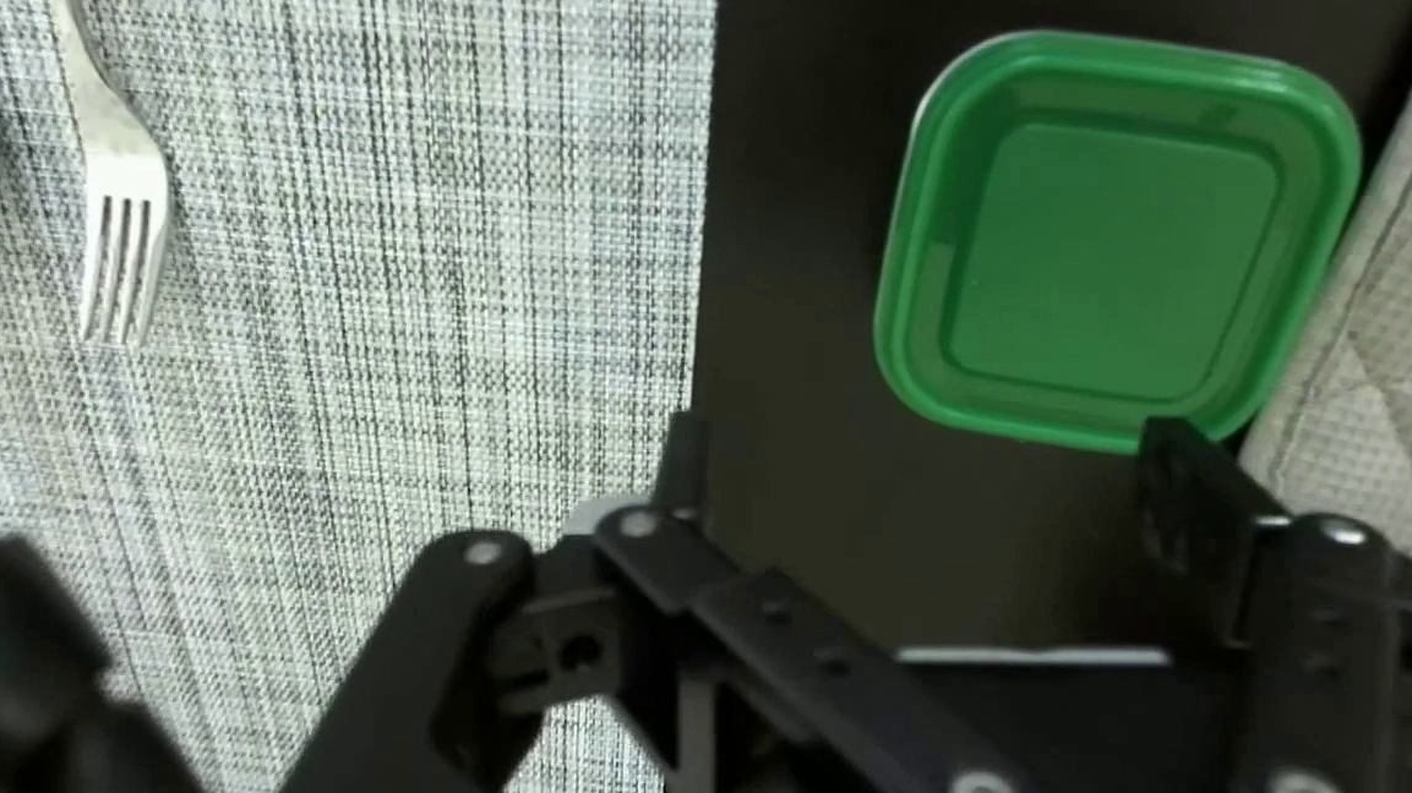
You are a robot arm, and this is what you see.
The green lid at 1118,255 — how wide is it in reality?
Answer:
9.5 centimeters
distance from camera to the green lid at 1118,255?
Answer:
19.8 centimeters
